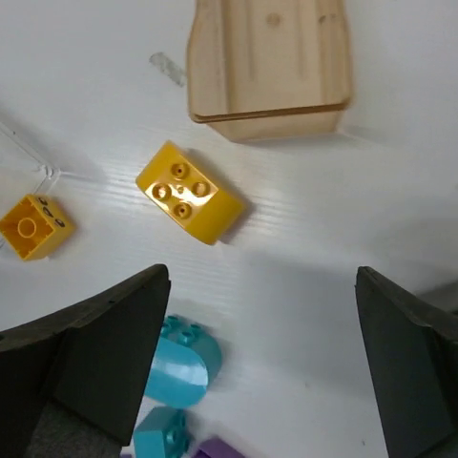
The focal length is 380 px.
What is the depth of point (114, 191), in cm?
25.6
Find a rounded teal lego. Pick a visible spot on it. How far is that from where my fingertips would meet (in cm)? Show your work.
Where the fingertips would meet: pixel (260, 274), depth ≈ 14.9 cm
Rounded teal lego: pixel (187, 360), depth ≈ 22.0 cm
Ahead = object depth - fingertip depth = 22.0 - 14.9 = 7.1 cm
Right of the fingertips ≈ -4.6 cm
Down from the fingertips ≈ 6.0 cm
Total distance = sqrt(ahead^2 + right^2 + down^2) = sqrt(7.1^2 + (-4.6)^2 + 6.0^2) = 10.4 cm
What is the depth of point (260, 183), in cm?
24.5
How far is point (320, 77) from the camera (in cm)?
24.0
